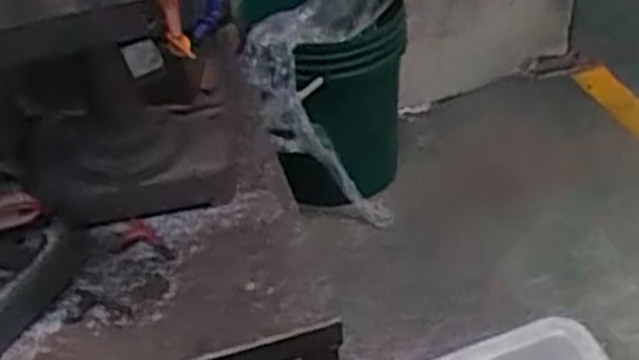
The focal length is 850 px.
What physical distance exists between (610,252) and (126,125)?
0.994 m

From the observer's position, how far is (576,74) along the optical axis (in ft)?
6.803

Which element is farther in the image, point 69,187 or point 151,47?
point 69,187

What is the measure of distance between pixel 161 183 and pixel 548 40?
136.7cm

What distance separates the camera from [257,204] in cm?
98.9

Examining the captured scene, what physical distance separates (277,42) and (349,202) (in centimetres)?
35.6

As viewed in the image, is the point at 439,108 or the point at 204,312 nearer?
the point at 204,312

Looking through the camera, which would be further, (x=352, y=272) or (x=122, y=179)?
(x=352, y=272)

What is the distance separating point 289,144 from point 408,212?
39.7 cm

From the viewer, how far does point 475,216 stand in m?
1.745

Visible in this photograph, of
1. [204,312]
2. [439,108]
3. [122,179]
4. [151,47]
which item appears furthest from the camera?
[439,108]

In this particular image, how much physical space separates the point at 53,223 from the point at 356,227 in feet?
2.760

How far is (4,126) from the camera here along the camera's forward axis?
1036 millimetres

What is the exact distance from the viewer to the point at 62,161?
3.242 feet

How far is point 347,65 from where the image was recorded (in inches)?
60.21

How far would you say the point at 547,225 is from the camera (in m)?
1.653

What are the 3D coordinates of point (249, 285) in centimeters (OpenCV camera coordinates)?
(-7.0, 10.7, 86.6)

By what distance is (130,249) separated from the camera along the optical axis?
3.113ft

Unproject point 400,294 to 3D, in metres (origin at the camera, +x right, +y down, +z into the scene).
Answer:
(0.153, 0.215, 1.600)

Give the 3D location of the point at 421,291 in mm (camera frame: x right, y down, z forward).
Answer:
(190, 209, 1586)

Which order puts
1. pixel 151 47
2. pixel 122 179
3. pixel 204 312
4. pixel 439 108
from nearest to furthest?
pixel 151 47 → pixel 204 312 → pixel 122 179 → pixel 439 108

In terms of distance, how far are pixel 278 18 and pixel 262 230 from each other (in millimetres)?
624

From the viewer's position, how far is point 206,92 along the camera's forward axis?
108.4 cm
